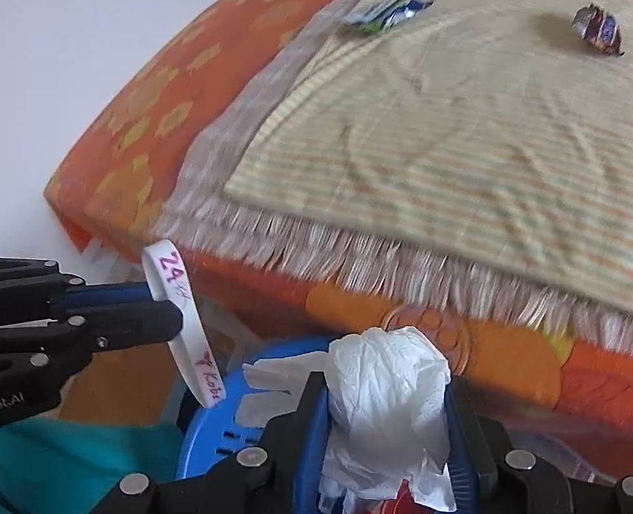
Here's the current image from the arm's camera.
<question>Please determine how far apart pixel (527, 244) and pixel (300, 480) are.
A: 191 millimetres
B: 331 millimetres</question>
<answer>A</answer>
<question>For this photo, is pixel (259, 114) or pixel (527, 244) closer to the camera?
A: pixel (259, 114)
B: pixel (527, 244)</question>
<answer>B</answer>
<question>I need the actual distance from pixel (379, 288) to pixel (361, 213), not the on-screen one.
A: 56 millimetres
B: 111 millimetres</question>
<answer>A</answer>
